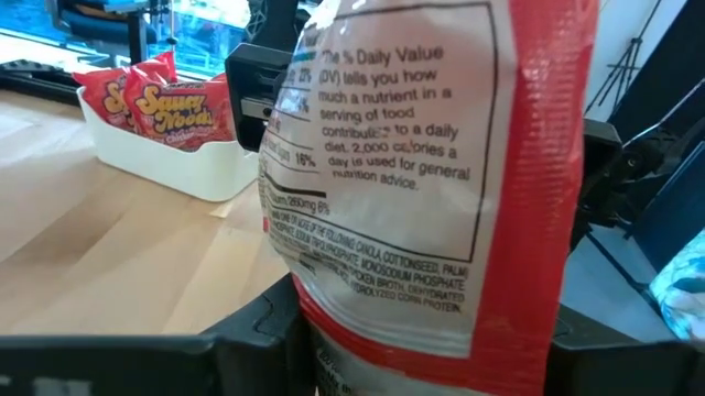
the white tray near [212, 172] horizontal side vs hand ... Left.
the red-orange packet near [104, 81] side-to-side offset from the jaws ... 27.2 centimeters left.
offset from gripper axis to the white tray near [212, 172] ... 17.0 centimeters left / 4.8 centimeters down.
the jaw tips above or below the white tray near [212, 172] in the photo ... Below.
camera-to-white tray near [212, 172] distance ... 39.4 centimeters.
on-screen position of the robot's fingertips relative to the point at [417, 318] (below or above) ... Above.
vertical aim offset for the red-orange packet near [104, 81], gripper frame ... 4.7 centimeters up.
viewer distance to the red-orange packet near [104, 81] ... 36.6 centimeters.
